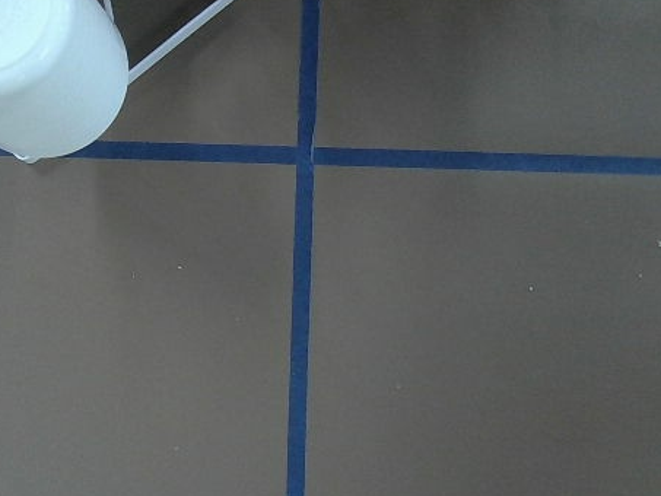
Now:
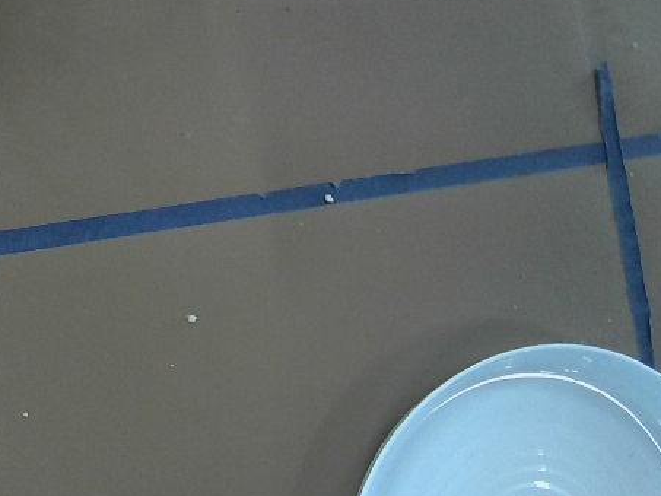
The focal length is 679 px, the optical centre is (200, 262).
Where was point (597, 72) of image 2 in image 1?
out of view
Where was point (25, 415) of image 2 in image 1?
[530, 287]
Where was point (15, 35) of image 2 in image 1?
[572, 14]
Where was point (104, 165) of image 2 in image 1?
[618, 119]
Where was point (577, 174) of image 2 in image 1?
out of view
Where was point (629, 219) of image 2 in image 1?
out of view
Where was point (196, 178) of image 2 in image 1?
out of view
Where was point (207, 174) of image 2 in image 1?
out of view
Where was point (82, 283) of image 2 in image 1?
[586, 202]
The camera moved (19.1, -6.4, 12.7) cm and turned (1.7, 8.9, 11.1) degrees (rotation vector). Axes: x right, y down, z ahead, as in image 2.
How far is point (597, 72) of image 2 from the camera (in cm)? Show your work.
Match in image 1: out of view, so can't triangulate
Depth by eye ≈ 31.1 cm
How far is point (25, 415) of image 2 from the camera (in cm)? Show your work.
Match in image 1: (530, 287)
Lens distortion: small
Corrected for the turn = (530, 287) rotated by (-1.7, -8.9, -11.1) degrees = (409, 255)
Disparity in x = 409 − 25 = 384 px
Pixels from centre = 409 − 200 = 209 px
Depth = (focal length × move right − pixels from centre × move ahead) ÷ disparity = (679 × 19.1 − 209 × 12.7) ÷ 384 = (12968.9 − 2654.3) ÷ 384 = 10314.6 ÷ 384 = 26.9 cm
